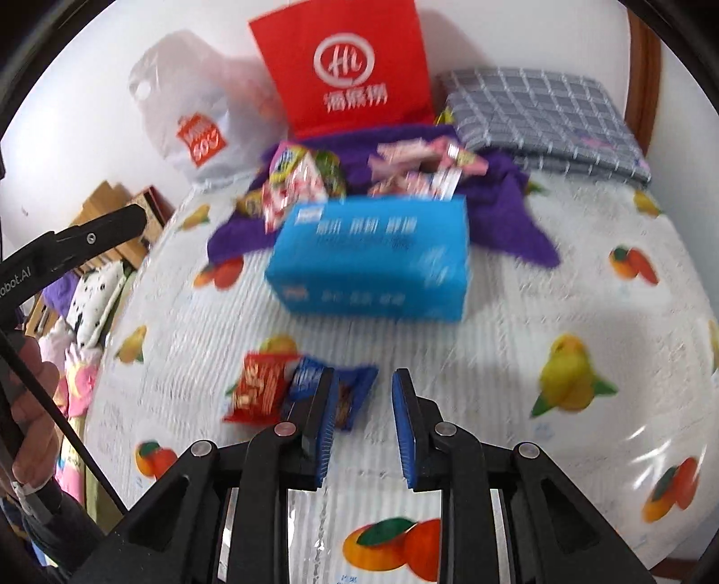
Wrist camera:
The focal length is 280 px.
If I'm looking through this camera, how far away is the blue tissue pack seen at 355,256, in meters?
Around 0.192 m.
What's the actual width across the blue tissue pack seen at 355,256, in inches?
Around 3.9 in.
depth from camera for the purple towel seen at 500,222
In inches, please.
Around 8.6 in.
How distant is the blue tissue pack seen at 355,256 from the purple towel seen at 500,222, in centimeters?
Around 13.6 cm.
